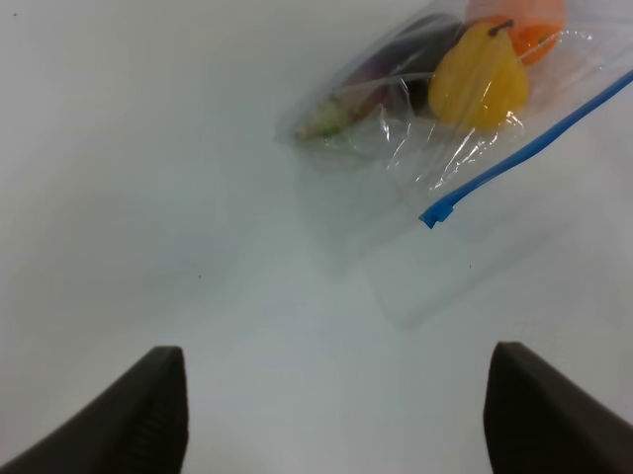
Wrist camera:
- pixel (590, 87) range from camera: 48.8 centimeters.
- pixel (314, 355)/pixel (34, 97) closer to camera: Pixel (314, 355).
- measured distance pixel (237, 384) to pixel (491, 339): 15.3 centimeters.
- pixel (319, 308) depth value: 37.6 centimeters.
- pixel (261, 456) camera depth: 32.2 centimeters.
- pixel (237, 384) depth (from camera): 34.7 centimeters.
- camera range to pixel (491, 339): 36.3 centimeters.
